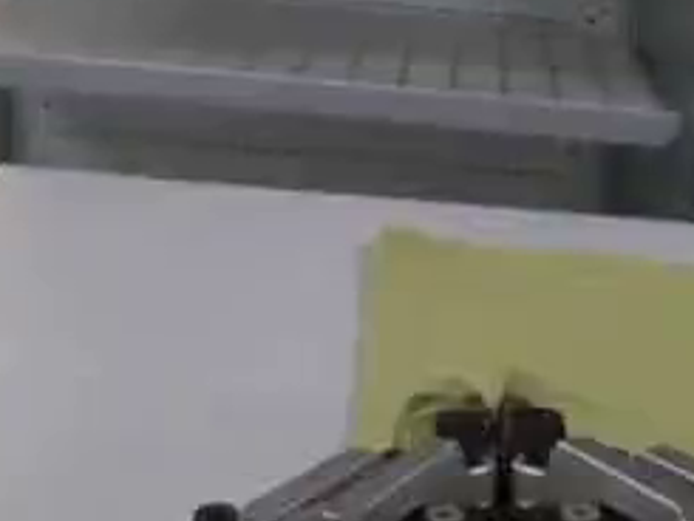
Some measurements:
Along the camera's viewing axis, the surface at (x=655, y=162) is 1072 millimetres out.
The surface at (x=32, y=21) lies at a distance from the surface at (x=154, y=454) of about 936 millimetres.
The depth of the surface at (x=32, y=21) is 1147 millimetres.
